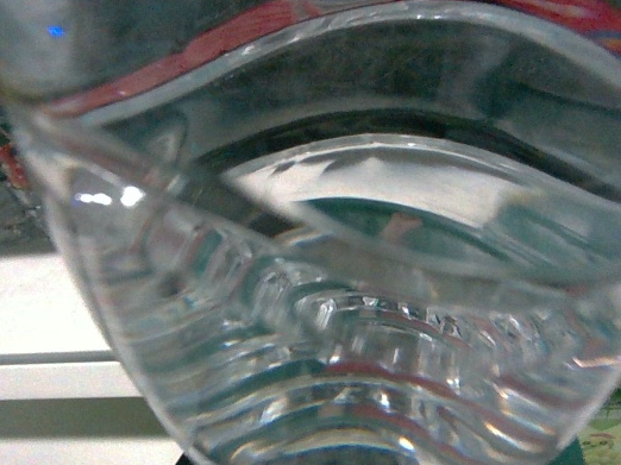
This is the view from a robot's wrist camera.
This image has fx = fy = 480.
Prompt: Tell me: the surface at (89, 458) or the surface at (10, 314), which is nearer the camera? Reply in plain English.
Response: The surface at (10, 314), by the look of it.

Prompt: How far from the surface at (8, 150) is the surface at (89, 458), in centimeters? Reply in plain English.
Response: About 36.2 cm, straight-line.

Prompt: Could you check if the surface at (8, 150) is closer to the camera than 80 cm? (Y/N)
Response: Y

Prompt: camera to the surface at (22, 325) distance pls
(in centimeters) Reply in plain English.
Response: 33.2 cm or so.

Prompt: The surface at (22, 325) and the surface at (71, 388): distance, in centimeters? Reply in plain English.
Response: ~6.6 cm

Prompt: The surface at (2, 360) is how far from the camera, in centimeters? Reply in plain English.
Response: Maybe 31.5 cm.

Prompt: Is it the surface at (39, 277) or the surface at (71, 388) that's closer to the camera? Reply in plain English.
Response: The surface at (71, 388), it seems.

